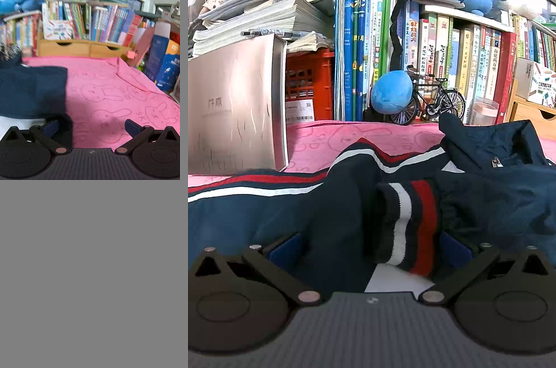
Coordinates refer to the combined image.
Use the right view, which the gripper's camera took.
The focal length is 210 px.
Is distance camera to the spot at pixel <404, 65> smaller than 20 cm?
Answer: nope
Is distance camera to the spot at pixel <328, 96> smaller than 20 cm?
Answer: nope
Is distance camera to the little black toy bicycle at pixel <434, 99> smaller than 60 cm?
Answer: yep
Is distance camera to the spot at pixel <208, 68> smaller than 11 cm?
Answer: nope
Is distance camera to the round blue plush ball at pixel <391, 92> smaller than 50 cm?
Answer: yep
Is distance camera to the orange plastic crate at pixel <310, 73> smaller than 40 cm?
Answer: yep
